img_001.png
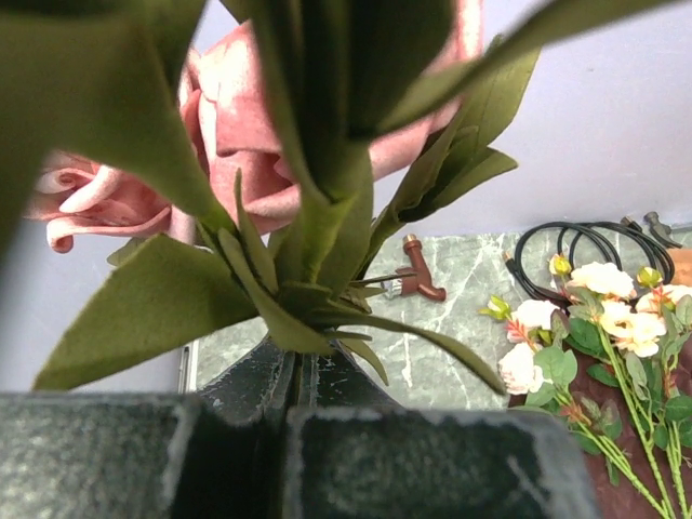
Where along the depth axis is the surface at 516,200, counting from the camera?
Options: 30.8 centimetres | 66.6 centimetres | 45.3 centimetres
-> 66.6 centimetres
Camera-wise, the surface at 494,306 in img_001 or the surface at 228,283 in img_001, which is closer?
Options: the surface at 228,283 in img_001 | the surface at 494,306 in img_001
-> the surface at 228,283 in img_001
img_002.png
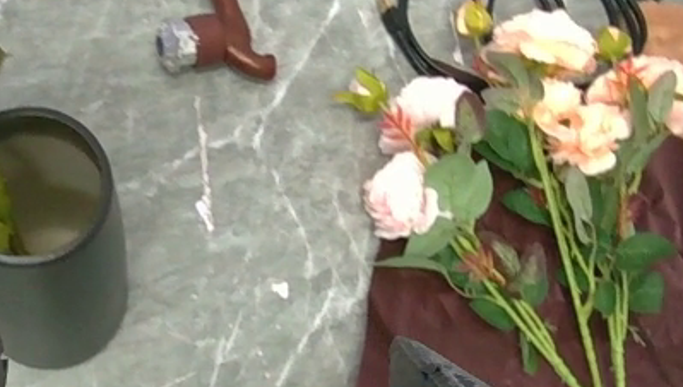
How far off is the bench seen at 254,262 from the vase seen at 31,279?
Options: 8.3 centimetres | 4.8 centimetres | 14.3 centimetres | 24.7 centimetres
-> 24.7 centimetres
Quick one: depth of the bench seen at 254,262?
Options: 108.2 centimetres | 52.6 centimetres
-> 52.6 centimetres
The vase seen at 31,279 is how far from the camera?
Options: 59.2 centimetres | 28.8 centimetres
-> 28.8 centimetres
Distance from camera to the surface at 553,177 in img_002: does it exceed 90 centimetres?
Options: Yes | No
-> No
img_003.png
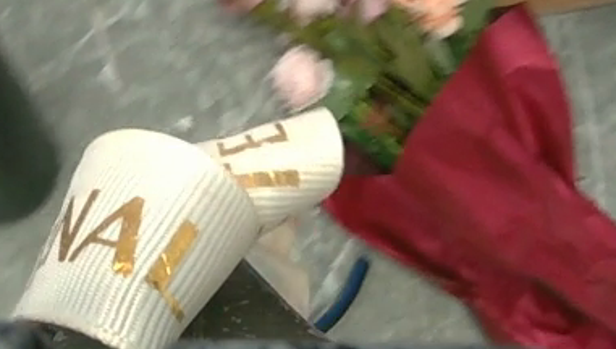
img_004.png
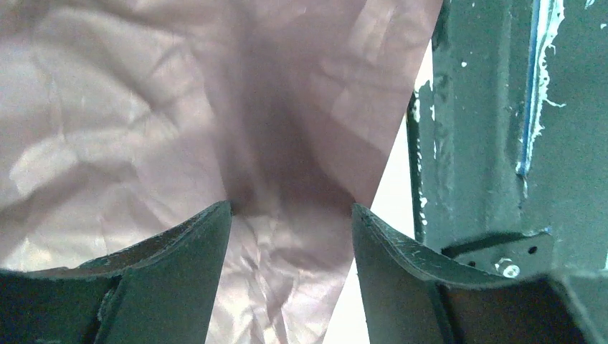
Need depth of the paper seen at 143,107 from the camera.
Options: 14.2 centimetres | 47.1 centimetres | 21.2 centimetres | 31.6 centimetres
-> 14.2 centimetres
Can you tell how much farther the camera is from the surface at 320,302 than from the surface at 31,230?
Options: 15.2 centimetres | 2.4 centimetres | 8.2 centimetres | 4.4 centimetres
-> 4.4 centimetres
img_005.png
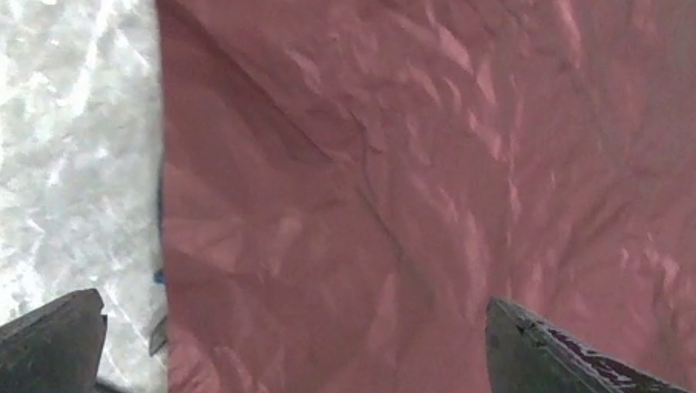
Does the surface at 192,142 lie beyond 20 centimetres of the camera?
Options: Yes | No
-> Yes
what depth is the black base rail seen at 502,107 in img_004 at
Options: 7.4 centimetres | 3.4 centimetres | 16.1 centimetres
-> 16.1 centimetres
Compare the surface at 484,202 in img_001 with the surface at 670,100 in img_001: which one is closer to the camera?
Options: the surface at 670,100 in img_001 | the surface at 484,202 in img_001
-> the surface at 670,100 in img_001
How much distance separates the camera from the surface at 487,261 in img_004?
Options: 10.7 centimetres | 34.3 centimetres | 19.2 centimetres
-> 19.2 centimetres
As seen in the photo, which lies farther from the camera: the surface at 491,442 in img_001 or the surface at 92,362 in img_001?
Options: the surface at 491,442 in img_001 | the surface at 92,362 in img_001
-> the surface at 92,362 in img_001
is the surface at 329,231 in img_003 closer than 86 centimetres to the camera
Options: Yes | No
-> Yes
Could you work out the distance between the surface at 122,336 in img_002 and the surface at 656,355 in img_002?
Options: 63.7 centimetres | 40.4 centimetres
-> 40.4 centimetres
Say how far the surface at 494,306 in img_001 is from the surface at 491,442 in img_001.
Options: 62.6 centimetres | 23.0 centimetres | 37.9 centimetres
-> 62.6 centimetres
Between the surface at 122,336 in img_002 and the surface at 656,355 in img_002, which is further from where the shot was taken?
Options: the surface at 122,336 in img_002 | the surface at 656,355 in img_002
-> the surface at 656,355 in img_002
